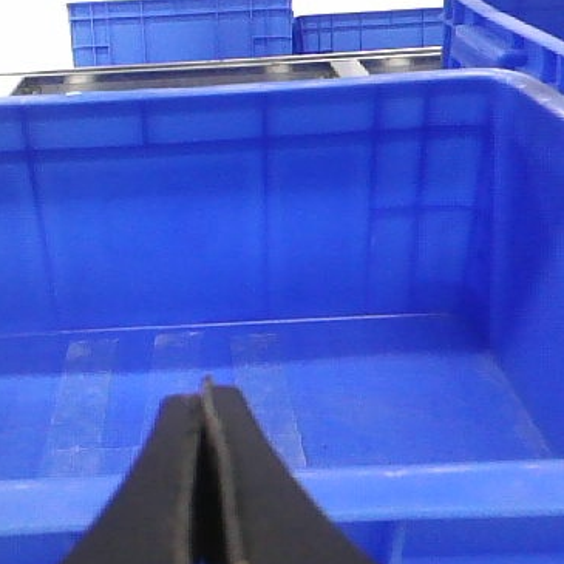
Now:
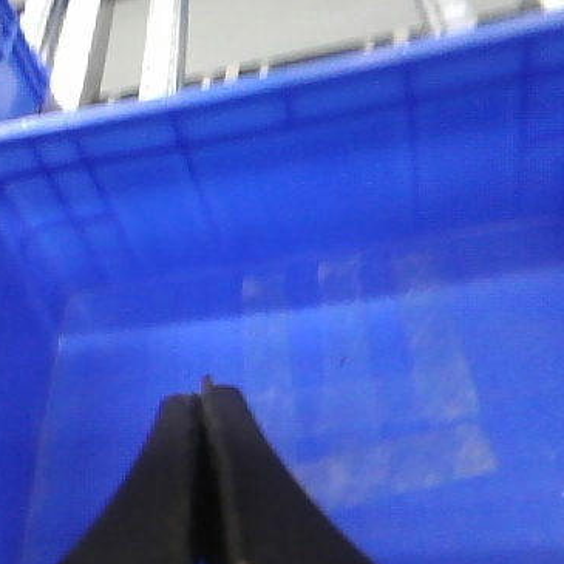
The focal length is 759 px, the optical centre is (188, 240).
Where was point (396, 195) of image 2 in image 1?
[245, 257]
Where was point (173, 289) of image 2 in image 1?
out of view
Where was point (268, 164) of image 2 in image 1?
[115, 194]
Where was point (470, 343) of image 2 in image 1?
[307, 414]
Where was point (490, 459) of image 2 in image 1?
hidden
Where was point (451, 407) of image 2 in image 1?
hidden
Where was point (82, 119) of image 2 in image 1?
out of view
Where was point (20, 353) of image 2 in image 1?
out of view
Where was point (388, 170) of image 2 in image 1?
[239, 224]
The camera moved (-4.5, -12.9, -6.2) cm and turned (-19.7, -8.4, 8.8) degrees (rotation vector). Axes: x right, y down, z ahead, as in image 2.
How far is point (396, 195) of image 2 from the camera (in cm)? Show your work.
Same point in image 1: (245, 257)
Lens distortion: small
With the camera's turn undone = (245, 257) rotated by (19.7, 8.4, -8.8) degrees = (347, -34)
Shift in y = -34 − 195 = -229 px
Pixels from centre = -34 − 240 = -274 px
Depth = (focal length × move down − pixels from centre × move ahead) / shift = (759 × (-12.9) − (-274) × (-6.2)) / (-229) = (-9791.1 − 1698.8) / (-229) = -11489.9 / (-229) = 50.2 cm
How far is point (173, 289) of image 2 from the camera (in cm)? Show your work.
Same point in image 1: out of view, so can't triangulate
Depth ≈ 56.9 cm
